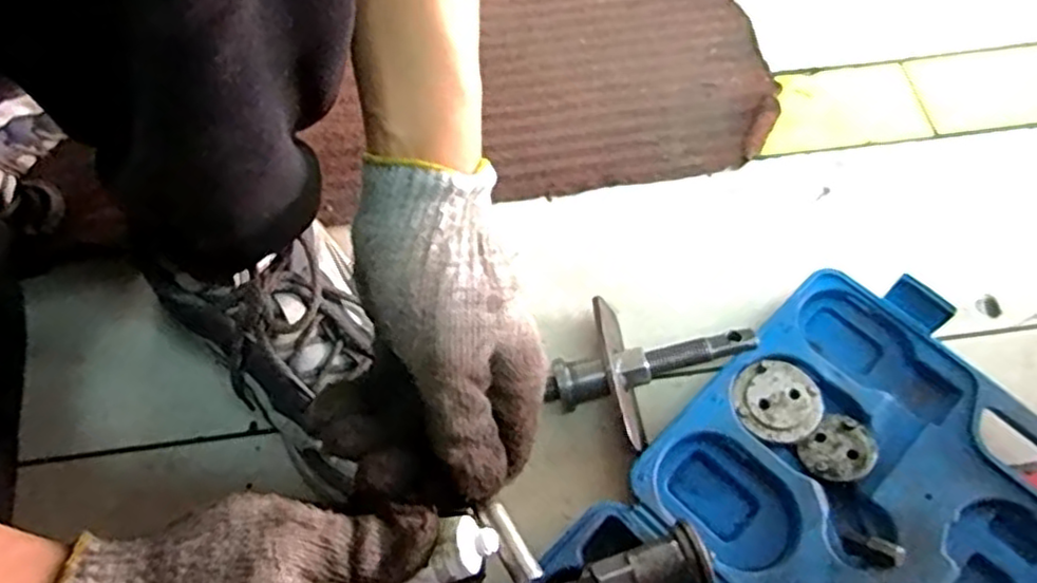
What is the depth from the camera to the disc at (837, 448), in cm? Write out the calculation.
Edge pixels: (795, 448), (878, 448)
Physical size across the line of sight ≈ 4.7 cm
Size in pixels = 878 - 795 = 83 px
Focal length ≈ 730 px
Depth = focal length · physical size / size in pixels = 730 · 4.7 / 83 = 41.3 cm
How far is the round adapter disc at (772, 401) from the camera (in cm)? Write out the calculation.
Edge pixels: (732, 403), (824, 403)
Physical size across the line of sight ≈ 5.3 cm
Size in pixels = 824 - 732 = 92 px
Depth = focal length · physical size / size in pixels = 730 · 5.3 / 92 = 42.1 cm
